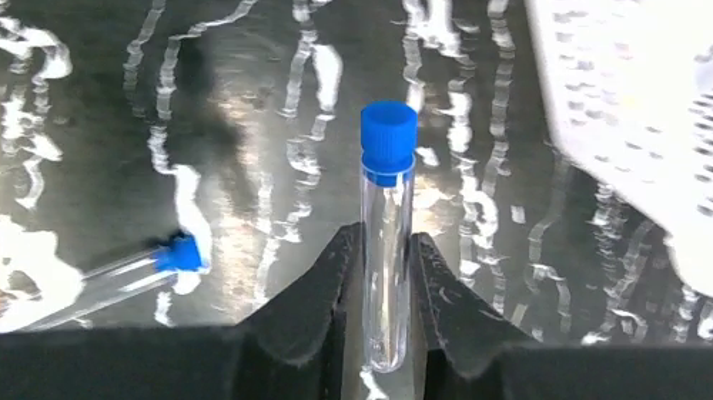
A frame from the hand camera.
<question>To narrow the gap between the tube at pixel (387, 123) and the smooth blue cap at pixel (181, 255) by nudging only the smooth blue cap at pixel (181, 255), which side of the smooth blue cap at pixel (181, 255) do you touch, right or left, in the camera's view?
A) right
B) left</question>
<answer>B)</answer>
<question>If this photo were rotated a full 360 degrees, would the smooth blue cap at pixel (181, 255) end up to the left or right of the tube at pixel (387, 123)?
A) left
B) right</question>
<answer>A)</answer>
<question>Relative to the tube at pixel (387, 123), does the smooth blue cap at pixel (181, 255) belong to the background or the foreground of the shot?
A) the background
B) the foreground</question>
<answer>A)</answer>
